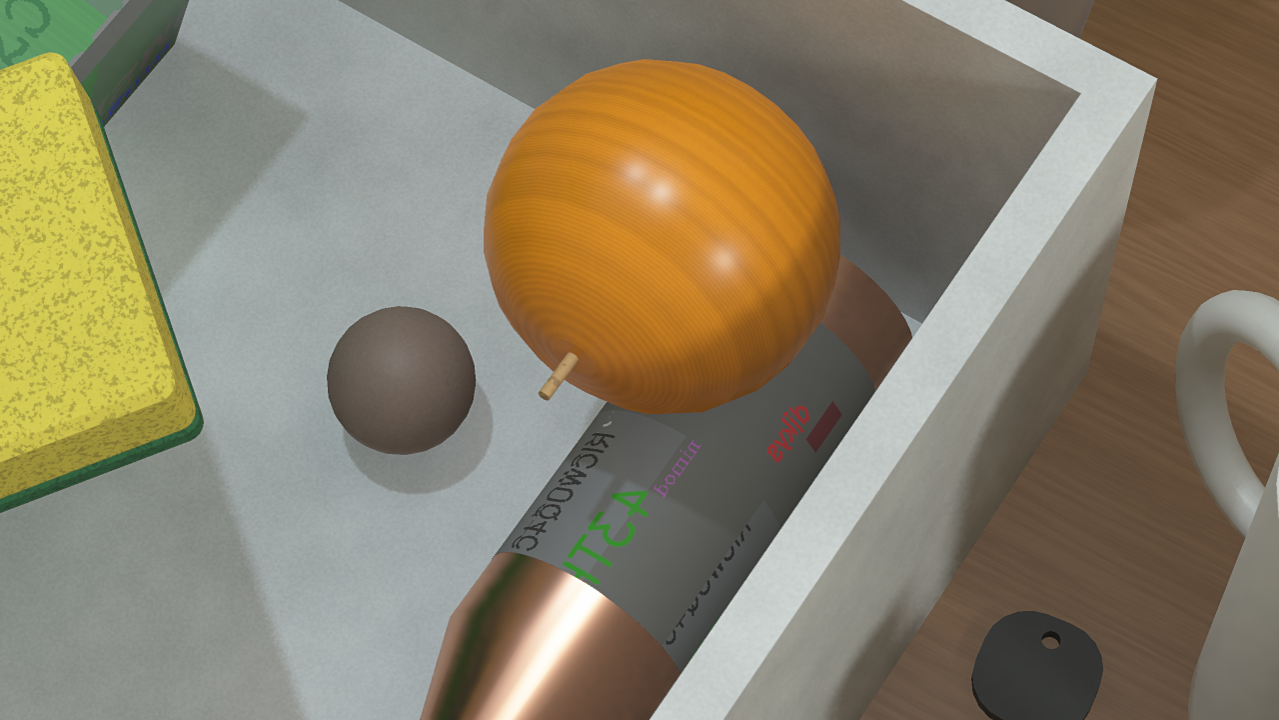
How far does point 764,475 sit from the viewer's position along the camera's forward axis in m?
0.586

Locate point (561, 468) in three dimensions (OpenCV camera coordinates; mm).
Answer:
(-16, 22, 594)

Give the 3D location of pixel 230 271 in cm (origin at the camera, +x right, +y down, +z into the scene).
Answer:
(-9.2, -2.0, 65.7)

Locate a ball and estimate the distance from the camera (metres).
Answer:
[401, 380], 0.610 metres

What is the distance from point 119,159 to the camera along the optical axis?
26.42 inches

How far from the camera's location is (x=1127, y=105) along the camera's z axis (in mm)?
533

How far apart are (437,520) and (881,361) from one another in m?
0.102

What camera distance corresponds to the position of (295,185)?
2.187 ft

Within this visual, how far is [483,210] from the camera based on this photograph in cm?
66.2

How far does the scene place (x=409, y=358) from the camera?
61.0 cm

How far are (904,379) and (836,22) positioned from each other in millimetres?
89

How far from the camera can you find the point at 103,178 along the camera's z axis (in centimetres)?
52.9

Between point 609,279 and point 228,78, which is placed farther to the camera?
point 228,78

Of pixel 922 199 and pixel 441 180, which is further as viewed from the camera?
pixel 441 180

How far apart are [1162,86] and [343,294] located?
195 mm

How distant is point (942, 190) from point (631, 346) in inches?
3.43

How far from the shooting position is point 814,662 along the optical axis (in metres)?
0.529

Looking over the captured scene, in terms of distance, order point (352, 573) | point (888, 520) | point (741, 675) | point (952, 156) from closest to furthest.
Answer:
point (741, 675) → point (888, 520) → point (952, 156) → point (352, 573)
